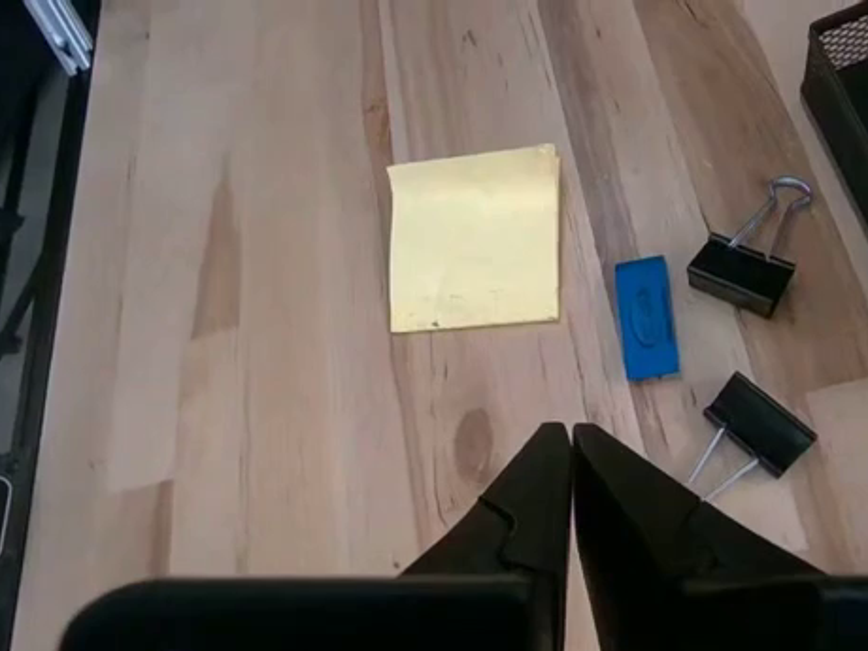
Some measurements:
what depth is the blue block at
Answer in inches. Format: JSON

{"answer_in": 9.0}

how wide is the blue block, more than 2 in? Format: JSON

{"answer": false}

